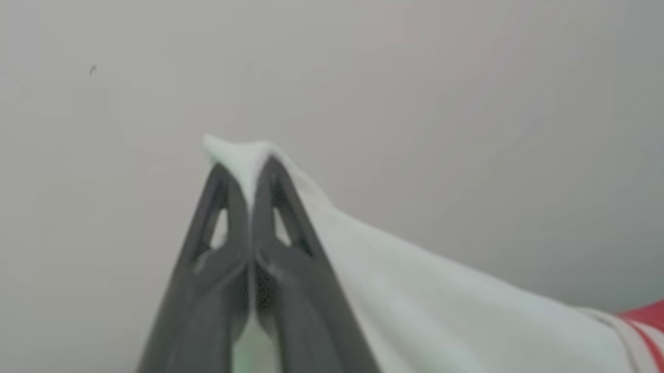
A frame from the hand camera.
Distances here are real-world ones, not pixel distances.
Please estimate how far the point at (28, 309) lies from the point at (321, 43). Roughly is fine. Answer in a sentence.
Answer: The distance is about 36 cm.
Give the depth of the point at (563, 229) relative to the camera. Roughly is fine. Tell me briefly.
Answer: Maybe 69 cm.
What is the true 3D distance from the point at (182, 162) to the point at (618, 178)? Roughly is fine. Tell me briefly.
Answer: Straight line: 49 cm.
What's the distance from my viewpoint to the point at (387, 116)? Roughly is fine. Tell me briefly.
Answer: Depth: 52 cm.
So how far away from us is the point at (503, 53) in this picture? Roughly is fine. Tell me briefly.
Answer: Roughly 52 cm from the viewpoint.
